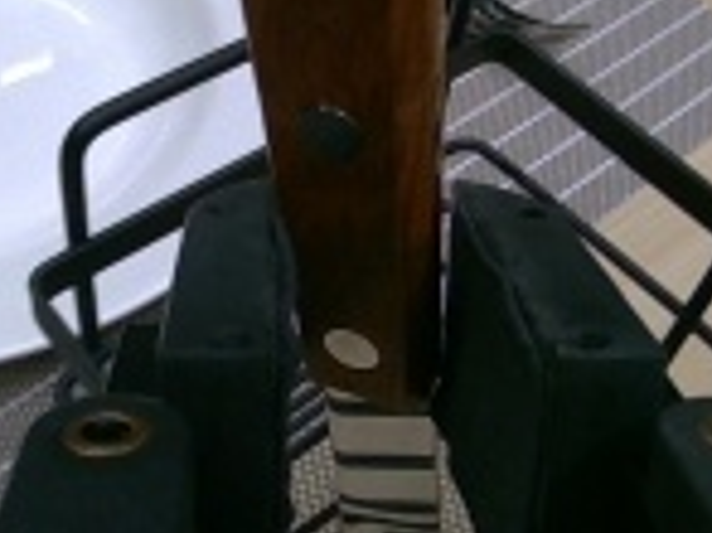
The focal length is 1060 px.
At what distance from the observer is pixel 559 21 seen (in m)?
0.349

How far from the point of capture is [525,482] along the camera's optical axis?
8.1 cm

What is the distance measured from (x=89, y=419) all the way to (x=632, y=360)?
0.038 m

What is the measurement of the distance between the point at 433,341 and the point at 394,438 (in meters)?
0.015

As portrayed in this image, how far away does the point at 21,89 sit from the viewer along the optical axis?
296 millimetres

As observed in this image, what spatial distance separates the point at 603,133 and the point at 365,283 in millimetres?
65

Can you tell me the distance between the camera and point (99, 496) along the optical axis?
0.064m

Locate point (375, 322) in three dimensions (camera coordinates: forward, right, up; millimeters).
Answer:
(98, 2, -5)

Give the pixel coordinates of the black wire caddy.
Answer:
(709,201)

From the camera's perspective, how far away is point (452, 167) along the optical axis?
307 millimetres

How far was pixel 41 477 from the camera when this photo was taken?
6.5cm

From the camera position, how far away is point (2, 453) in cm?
24.2

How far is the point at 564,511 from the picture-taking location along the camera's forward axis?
80mm

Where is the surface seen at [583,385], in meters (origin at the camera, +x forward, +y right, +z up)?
(0.077, 0.016, -0.008)
